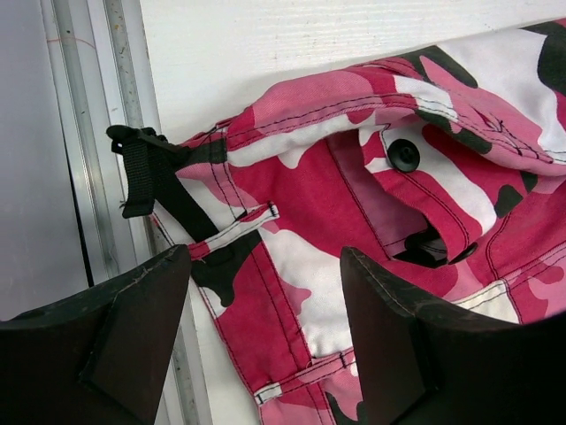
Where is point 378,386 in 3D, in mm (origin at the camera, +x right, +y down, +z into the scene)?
(28, 47, 95)

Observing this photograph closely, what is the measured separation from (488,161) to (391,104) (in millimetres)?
70

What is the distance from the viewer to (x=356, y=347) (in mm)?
121

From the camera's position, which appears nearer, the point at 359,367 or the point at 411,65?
the point at 359,367

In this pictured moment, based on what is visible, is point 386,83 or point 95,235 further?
point 95,235

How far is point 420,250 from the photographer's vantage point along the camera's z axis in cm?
17.2

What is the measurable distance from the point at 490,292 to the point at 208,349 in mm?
166

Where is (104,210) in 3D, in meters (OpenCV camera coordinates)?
(-0.097, -0.003, 0.196)

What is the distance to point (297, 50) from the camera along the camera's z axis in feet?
0.67

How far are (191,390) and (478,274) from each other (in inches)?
7.02

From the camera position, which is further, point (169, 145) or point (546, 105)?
point (546, 105)

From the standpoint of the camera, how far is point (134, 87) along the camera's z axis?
193mm

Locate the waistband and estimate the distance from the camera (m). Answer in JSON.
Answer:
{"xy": [317, 121], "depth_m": 0.133}

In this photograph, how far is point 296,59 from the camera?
0.20 m

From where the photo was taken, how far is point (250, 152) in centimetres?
13.8

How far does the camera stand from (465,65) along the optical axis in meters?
0.18

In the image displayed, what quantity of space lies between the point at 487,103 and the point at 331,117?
0.297 ft

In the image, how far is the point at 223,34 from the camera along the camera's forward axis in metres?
0.20
